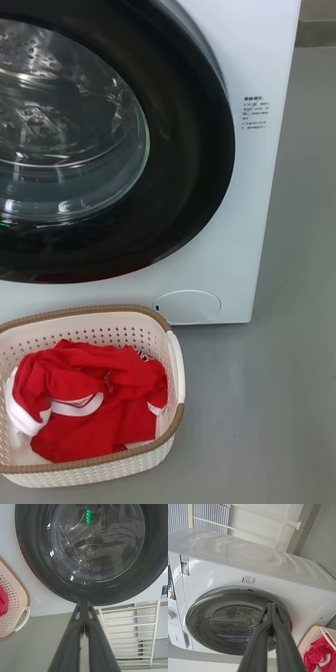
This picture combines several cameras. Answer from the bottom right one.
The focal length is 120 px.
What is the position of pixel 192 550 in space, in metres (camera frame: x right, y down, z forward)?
(-0.216, -0.137, 0.465)

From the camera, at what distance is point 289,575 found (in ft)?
1.552

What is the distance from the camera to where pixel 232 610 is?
52.3cm

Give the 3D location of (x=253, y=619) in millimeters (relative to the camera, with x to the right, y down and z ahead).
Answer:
(8, 160, 584)

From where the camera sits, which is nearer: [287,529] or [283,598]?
[283,598]

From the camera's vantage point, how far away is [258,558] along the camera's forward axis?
0.553 m

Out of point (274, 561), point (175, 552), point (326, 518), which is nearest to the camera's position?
point (175, 552)

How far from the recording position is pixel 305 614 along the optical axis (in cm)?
53.0

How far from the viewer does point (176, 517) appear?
49.42 inches

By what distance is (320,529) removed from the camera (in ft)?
2.943

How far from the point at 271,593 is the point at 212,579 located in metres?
0.234

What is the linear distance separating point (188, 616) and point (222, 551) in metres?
0.306

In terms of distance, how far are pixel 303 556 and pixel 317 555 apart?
255mm

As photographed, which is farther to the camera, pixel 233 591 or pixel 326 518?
pixel 326 518

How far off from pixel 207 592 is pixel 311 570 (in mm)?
516

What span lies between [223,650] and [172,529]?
127.9 centimetres

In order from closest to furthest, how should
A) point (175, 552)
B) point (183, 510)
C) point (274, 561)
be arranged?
point (175, 552) → point (274, 561) → point (183, 510)

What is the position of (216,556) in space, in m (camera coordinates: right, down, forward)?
(-0.133, -0.118, 0.467)

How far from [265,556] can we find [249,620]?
34.3 cm

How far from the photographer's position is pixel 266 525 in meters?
1.260

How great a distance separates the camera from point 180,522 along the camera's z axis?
1274 millimetres

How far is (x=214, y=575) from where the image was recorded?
451 mm

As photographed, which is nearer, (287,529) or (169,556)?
(169,556)
